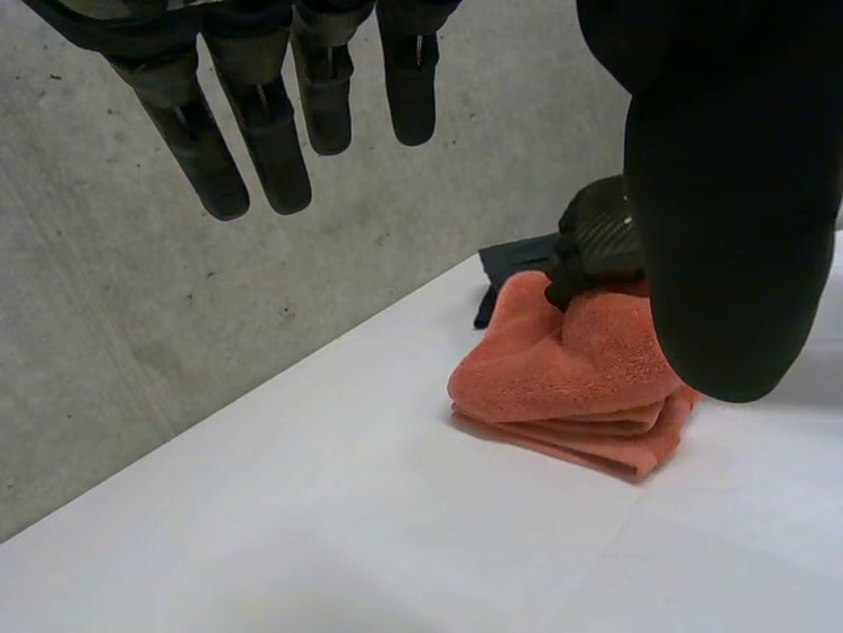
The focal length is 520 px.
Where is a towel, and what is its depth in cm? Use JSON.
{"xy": [577, 385], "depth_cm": 36.2}
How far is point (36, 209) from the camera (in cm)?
54.9
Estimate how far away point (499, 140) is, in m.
1.030
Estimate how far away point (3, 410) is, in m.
0.542
